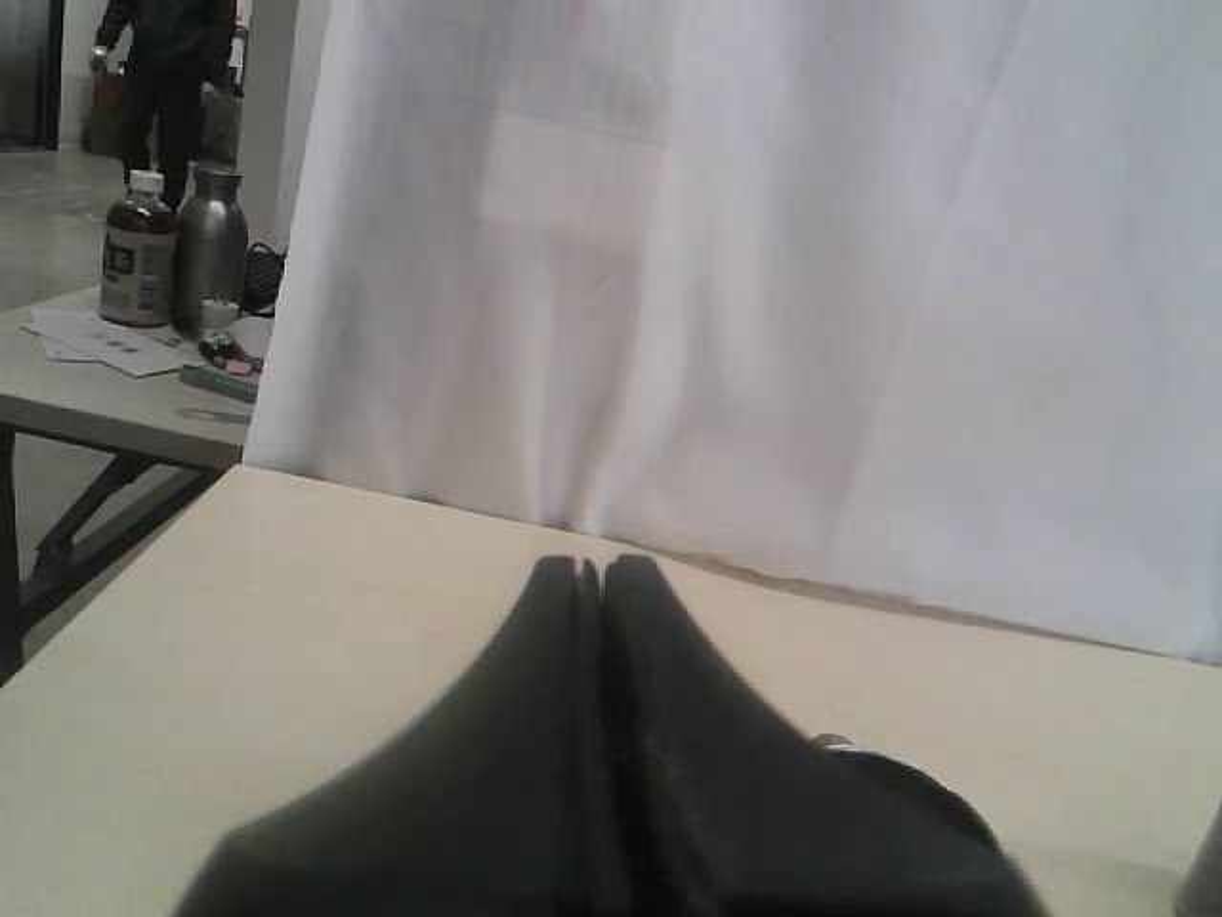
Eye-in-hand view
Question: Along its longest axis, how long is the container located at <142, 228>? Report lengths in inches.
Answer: 6.2

